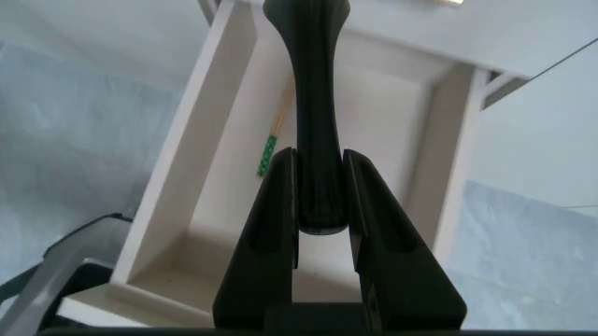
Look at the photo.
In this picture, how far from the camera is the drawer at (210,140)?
462 mm
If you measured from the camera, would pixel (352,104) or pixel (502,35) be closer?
pixel (502,35)
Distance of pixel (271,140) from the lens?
504 mm
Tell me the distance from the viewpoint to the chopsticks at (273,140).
504 mm
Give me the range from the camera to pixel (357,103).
509 mm
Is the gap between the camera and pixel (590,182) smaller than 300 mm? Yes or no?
no
